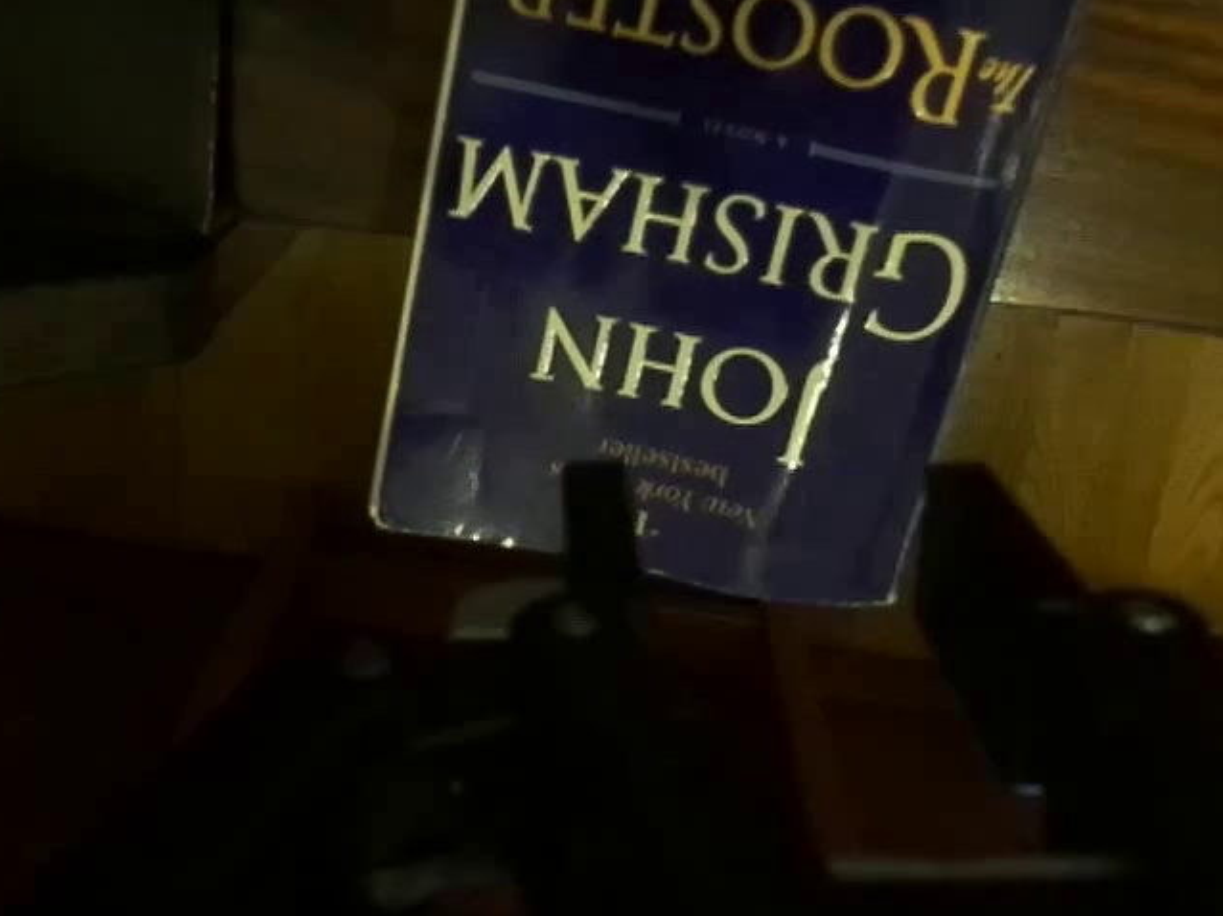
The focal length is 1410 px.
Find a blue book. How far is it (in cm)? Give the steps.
Pixel: (750, 140)
Opposite edges: (450, 45), (1032, 151)
Size in the image = √((1032 − 450)² + (151 − 45)²) = 592 px
Physical size ≈ 10.3 cm
Depth = focal length × physical size ÷ size in the image = 1410 × 10.3 ÷ 592 = 24.5 cm
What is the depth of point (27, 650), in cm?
105.0
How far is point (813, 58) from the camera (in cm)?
23.8
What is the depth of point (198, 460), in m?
1.196
